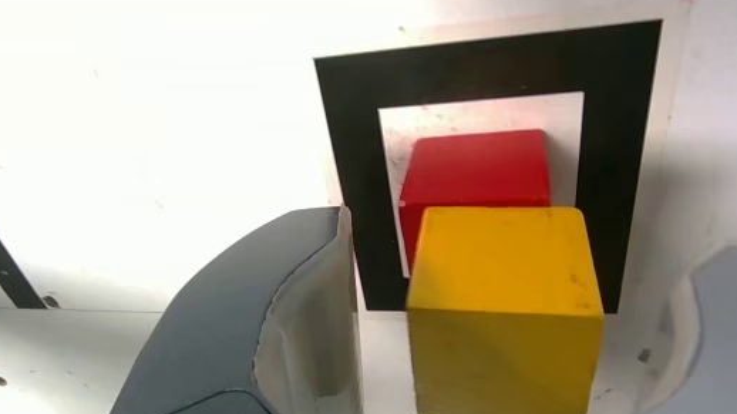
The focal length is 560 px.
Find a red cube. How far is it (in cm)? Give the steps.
Pixel: (485, 170)
Edges: (399, 206), (549, 189)
Size in the image = √((549 - 399)² + (206 - 189)²) = 151 px
Physical size ≈ 3.9 cm
Depth = focal length × physical size / size in the image = 560 × 3.9 / 151 = 14.5 cm
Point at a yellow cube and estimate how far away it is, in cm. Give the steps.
Pixel: (505, 299)
Edges: (408, 318), (602, 320)
Size in the image = √((602 - 408)² + (320 - 318)²) = 194 px
Physical size ≈ 3.9 cm
Depth = focal length × physical size / size in the image = 560 × 3.9 / 194 = 11.3 cm
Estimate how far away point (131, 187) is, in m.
0.22
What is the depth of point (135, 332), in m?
0.28
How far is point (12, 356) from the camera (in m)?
0.32
